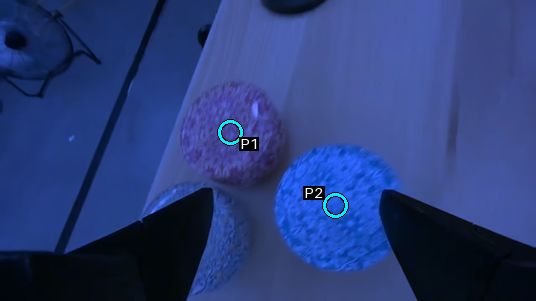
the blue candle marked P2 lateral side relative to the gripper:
right
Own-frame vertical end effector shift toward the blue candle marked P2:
down
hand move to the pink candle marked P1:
34 millimeters left / 12 millimeters up / 58 millimeters forward
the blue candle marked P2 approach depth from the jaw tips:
18 millimeters
